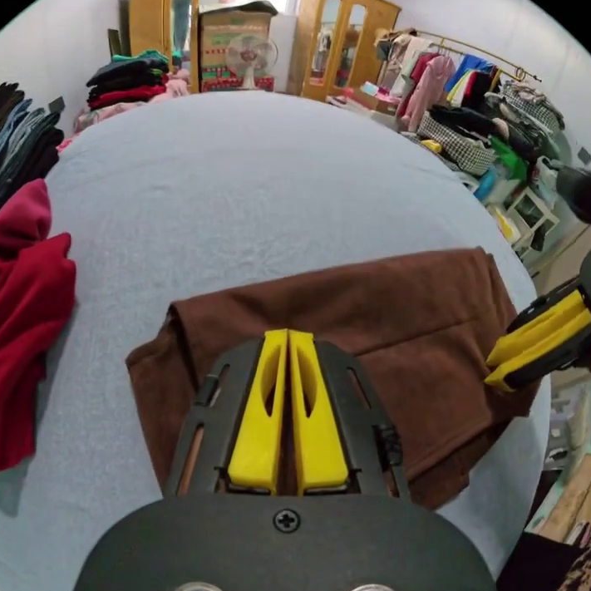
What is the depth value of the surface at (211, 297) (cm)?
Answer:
22.5
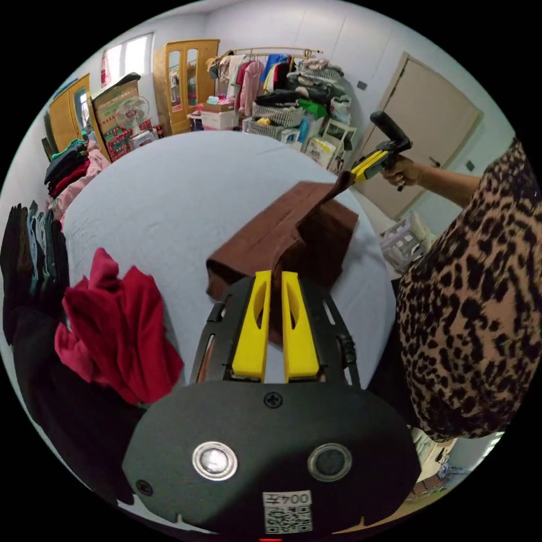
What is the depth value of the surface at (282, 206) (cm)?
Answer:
50.9
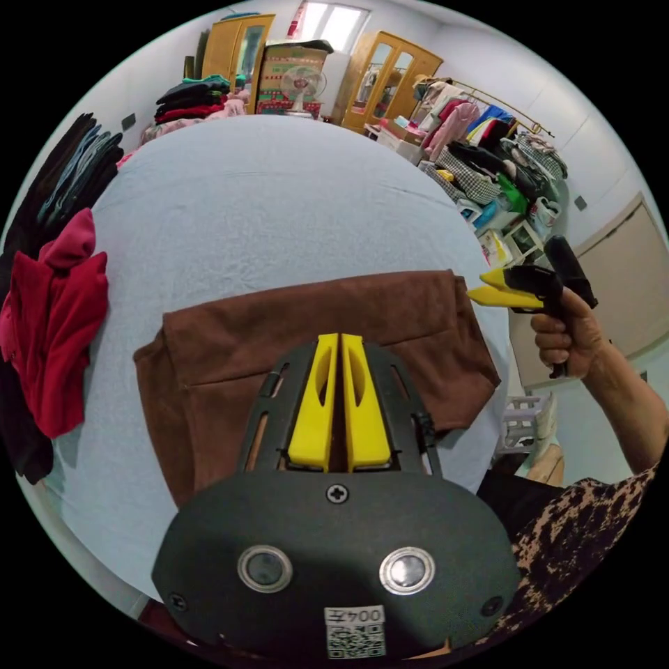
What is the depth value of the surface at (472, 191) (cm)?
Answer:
121.2
